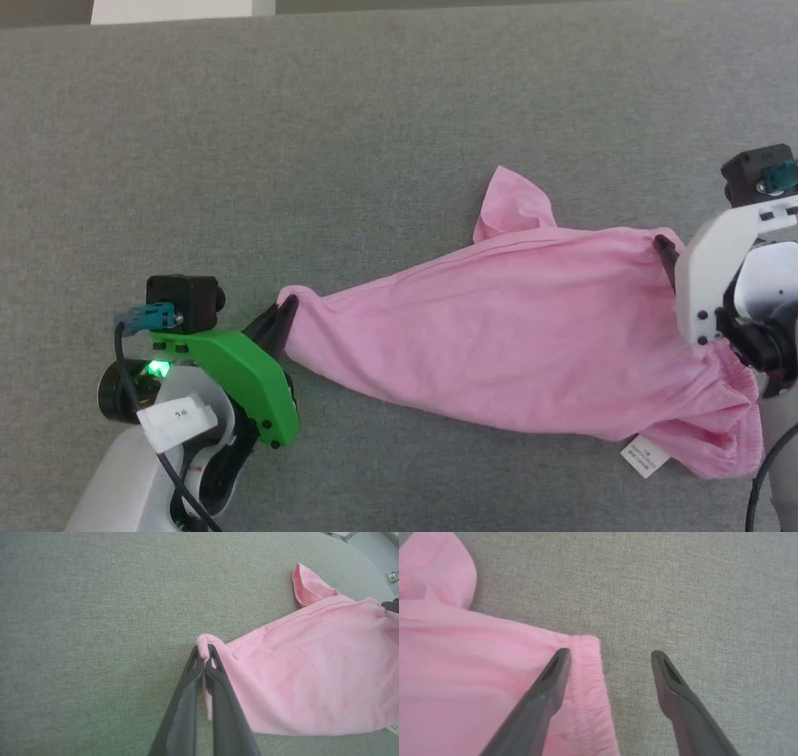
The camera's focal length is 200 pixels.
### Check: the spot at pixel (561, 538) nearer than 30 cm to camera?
Yes.

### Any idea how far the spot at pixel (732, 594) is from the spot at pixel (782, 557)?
Straight line: 7.0 cm.

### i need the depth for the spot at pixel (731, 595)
It's 16.1 cm away.

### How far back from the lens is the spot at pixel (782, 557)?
17.3 cm from the camera.

